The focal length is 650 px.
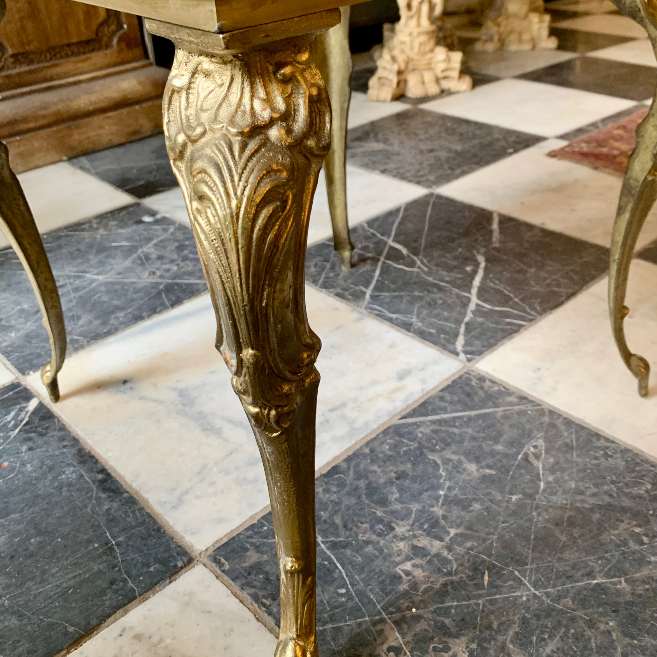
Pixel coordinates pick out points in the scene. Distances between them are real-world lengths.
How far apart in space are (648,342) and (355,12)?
1.74 metres

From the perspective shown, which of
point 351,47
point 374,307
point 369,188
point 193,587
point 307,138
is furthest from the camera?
point 351,47

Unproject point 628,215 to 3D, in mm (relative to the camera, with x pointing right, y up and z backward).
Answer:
(322, 121, -697)

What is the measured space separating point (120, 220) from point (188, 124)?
3.26 feet

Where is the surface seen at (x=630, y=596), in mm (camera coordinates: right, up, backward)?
(265, -236, -572)

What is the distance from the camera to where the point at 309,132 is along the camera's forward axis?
0.35 metres

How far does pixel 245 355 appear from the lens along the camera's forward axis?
39cm

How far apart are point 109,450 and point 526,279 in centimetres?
67

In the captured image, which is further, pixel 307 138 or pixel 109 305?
pixel 109 305

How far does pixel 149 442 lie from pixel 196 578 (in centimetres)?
21

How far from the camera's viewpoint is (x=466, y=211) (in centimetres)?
125

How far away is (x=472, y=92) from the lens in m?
1.90

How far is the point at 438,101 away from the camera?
1.86 metres

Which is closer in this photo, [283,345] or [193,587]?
[283,345]

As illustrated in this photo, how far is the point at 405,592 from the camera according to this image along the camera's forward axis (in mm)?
584

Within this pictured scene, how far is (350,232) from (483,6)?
1.92 meters

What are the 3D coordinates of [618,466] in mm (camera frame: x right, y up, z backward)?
(314, -149, -705)

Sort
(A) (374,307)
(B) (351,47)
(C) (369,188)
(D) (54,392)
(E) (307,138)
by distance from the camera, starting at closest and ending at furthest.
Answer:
1. (E) (307,138)
2. (D) (54,392)
3. (A) (374,307)
4. (C) (369,188)
5. (B) (351,47)

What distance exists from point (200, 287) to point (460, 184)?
2.02 ft

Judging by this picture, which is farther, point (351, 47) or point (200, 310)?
point (351, 47)

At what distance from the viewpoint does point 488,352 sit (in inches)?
34.9

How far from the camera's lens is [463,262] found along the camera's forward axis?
42.9 inches

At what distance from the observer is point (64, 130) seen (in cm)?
156
